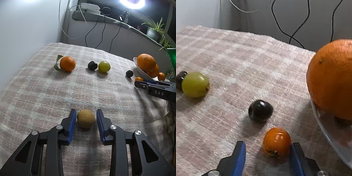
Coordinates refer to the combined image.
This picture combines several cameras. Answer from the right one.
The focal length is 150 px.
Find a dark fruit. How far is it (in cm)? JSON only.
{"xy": [260, 110], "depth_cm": 13.9}
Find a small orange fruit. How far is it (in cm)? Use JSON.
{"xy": [276, 142], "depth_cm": 11.4}
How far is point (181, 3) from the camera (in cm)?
28.3
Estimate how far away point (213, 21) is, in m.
0.432
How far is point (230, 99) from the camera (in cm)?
16.9
